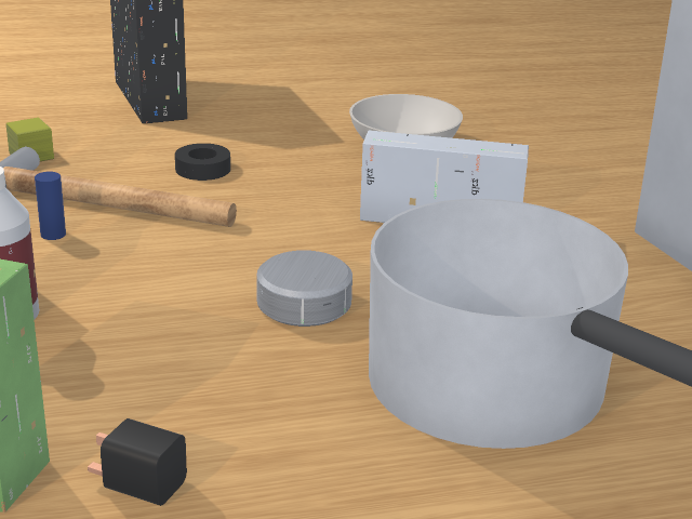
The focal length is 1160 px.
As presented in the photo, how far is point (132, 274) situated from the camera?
1088mm

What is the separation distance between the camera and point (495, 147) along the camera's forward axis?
1164mm

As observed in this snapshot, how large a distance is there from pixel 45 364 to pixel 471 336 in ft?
1.17

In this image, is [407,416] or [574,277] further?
[574,277]

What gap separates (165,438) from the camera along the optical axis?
0.80m

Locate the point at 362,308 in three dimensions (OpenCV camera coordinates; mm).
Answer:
(15, 44, 1043)

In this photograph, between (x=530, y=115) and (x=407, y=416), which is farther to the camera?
(x=530, y=115)

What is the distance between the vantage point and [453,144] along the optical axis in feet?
3.83

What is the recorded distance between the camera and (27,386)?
0.79 meters

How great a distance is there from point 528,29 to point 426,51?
21.5 cm

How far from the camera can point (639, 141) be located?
142.7 centimetres

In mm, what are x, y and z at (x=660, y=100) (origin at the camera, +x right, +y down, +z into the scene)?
(308, -157, 1126)

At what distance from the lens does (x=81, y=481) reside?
0.82 meters

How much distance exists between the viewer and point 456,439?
868 millimetres

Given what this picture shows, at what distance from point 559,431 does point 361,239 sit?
0.36 metres

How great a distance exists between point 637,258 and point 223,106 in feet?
1.95

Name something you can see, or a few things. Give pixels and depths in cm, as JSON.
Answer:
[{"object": "can", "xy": [304, 288], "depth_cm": 100.2}, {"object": "cylinder", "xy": [50, 205], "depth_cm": 112.6}, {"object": "plug", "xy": [142, 461], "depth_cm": 78.2}, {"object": "pot", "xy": [507, 357], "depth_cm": 82.5}]

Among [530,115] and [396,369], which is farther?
[530,115]
